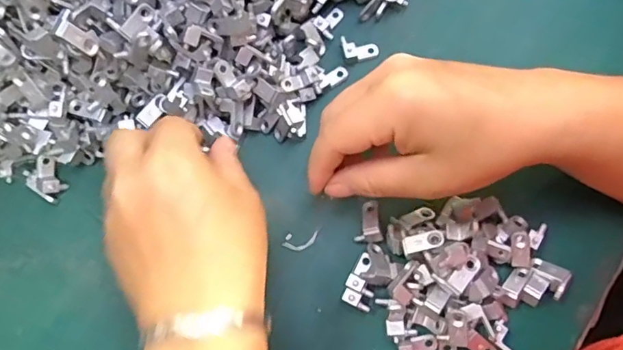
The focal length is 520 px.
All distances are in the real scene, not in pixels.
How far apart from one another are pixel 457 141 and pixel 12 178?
0.274m

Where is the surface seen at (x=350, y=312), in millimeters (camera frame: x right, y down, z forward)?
(23, 80, 301)

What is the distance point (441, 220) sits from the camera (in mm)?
302

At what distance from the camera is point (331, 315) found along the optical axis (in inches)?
11.86

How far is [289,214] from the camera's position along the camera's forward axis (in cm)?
31.6

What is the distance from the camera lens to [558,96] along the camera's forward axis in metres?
0.239

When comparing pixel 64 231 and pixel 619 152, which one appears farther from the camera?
pixel 64 231

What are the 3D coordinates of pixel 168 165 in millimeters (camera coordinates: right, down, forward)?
(-62, -4, 225)

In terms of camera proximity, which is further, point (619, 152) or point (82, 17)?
point (82, 17)

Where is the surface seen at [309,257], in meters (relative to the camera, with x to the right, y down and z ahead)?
(-0.001, 0.050, 0.311)

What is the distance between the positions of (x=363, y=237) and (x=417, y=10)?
0.521 feet

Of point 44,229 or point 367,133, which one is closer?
point 367,133

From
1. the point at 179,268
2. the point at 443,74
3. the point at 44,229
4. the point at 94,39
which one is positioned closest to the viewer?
the point at 179,268

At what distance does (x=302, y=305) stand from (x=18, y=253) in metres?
0.179

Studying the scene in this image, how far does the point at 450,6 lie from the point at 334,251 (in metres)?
0.183

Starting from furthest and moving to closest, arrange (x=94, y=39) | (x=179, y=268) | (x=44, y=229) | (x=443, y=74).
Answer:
(x=44, y=229), (x=94, y=39), (x=443, y=74), (x=179, y=268)

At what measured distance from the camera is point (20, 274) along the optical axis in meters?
0.318

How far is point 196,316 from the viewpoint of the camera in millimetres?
208

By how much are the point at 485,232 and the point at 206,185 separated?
0.521 feet

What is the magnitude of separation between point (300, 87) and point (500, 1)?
0.150m

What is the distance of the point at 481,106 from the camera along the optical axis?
0.752 feet

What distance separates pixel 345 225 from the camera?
0.312 m

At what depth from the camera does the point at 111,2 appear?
297 mm
